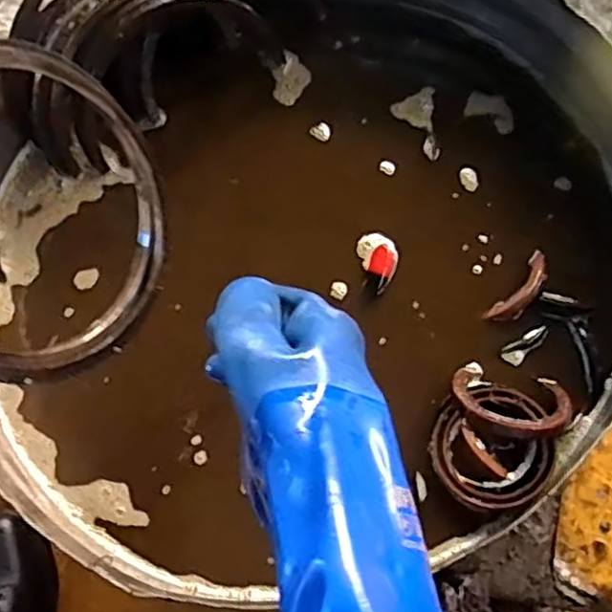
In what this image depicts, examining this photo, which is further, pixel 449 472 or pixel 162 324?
pixel 162 324

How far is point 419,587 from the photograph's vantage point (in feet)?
0.929

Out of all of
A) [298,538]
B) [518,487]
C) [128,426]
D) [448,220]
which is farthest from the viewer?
[448,220]

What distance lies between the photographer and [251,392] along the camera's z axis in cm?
32.3

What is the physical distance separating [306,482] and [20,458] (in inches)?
12.60

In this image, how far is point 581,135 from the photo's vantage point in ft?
2.006

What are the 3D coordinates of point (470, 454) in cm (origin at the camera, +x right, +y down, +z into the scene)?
(12.1, 11.0, 50.3)

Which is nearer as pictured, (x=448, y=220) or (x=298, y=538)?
(x=298, y=538)

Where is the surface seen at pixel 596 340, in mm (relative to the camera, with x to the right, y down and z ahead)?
(224, 27, 527)

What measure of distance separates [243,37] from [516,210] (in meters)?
0.309

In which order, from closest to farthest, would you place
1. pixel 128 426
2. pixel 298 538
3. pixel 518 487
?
pixel 298 538 → pixel 518 487 → pixel 128 426

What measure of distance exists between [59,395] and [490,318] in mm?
340

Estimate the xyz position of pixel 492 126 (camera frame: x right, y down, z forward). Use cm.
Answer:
(16.8, -16.0, 62.2)

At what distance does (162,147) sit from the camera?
27.31 inches

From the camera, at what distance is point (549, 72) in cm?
62.3

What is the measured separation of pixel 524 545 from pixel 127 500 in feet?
1.385

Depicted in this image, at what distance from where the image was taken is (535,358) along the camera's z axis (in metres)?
0.528

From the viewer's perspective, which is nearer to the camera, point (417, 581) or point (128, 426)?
point (417, 581)

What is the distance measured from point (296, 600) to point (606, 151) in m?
0.480

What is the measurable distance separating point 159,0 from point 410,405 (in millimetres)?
384

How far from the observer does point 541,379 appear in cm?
52.0

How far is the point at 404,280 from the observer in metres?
0.564

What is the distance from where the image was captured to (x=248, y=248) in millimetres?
577
